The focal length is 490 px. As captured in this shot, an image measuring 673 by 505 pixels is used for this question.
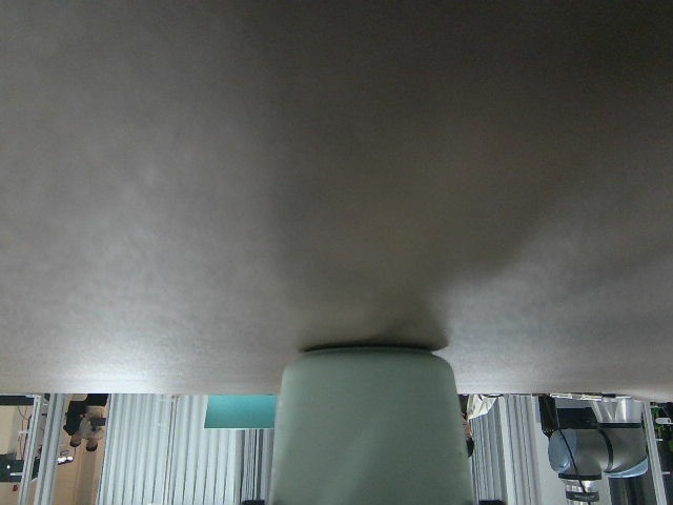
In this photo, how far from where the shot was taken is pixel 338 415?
16.2 cm

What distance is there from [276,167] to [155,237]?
39 mm

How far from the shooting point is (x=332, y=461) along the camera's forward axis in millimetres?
154

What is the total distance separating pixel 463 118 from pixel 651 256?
0.239 feet

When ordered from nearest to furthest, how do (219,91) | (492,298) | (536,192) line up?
(219,91) < (536,192) < (492,298)

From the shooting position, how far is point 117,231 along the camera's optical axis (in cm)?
9.7

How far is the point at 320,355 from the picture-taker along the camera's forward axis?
0.523 ft

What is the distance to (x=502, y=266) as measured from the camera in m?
0.116

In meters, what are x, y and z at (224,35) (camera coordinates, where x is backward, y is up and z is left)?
(-0.051, 0.023, 0.012)

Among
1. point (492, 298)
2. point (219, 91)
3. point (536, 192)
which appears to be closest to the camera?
point (219, 91)

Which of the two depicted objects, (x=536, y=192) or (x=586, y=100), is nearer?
(x=586, y=100)

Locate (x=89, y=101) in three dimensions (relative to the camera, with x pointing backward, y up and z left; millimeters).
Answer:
(-61, 19, 31)

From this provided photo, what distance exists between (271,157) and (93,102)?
24mm

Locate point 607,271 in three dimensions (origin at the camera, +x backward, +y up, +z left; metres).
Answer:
(-0.118, -0.004, -0.065)

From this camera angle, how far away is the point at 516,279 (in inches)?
4.88

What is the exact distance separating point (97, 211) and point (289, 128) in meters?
0.045

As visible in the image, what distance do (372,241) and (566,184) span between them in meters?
0.038

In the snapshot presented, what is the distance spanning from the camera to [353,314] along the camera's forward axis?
0.156 metres

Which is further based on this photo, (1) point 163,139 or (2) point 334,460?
(2) point 334,460

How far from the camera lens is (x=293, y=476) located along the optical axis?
152 millimetres

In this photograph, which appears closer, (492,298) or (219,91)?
(219,91)

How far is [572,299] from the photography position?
13.9 cm

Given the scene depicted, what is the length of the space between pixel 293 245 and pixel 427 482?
87 mm
